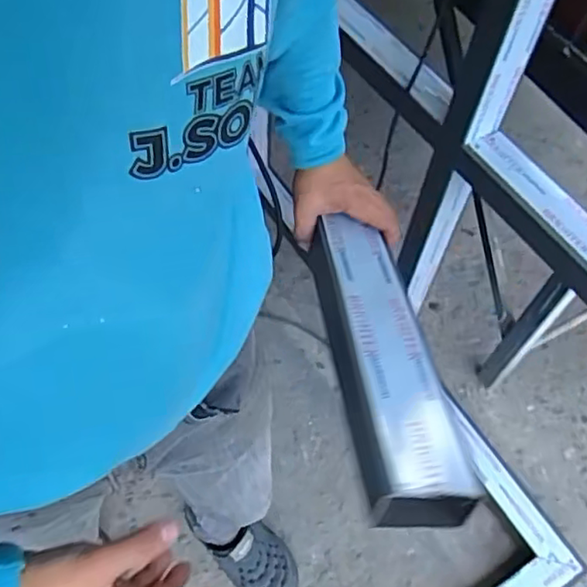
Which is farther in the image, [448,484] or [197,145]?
[448,484]

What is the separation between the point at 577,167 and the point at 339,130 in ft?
4.893

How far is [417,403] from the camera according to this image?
48.7 centimetres

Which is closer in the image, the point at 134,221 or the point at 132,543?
the point at 134,221

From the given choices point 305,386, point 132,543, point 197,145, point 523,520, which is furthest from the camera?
point 305,386

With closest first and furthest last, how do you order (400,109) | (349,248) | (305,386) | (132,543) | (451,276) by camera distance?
(132,543), (349,248), (400,109), (305,386), (451,276)

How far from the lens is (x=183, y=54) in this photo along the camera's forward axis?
23.2 centimetres

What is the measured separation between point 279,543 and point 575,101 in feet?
3.080

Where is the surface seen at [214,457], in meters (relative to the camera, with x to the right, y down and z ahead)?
(-0.081, 0.170, 0.638)

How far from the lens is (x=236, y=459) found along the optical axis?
666 millimetres

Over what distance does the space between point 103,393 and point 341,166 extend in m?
0.396

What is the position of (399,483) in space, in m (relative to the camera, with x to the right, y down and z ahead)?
(0.075, 0.133, 0.432)

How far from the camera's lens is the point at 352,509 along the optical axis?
1278 millimetres

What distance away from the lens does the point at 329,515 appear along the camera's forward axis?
128.0cm

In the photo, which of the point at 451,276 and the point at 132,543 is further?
the point at 451,276

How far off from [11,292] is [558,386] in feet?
4.839

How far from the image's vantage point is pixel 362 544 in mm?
1240

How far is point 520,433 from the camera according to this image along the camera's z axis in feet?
4.698

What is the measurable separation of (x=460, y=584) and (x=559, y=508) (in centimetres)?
28.9

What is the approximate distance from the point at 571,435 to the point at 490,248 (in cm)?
50.2

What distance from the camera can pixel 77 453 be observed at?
0.366 metres

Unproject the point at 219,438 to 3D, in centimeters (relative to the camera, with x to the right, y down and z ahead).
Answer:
(-7.3, 14.4, 61.2)

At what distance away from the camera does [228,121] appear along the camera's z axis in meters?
0.266
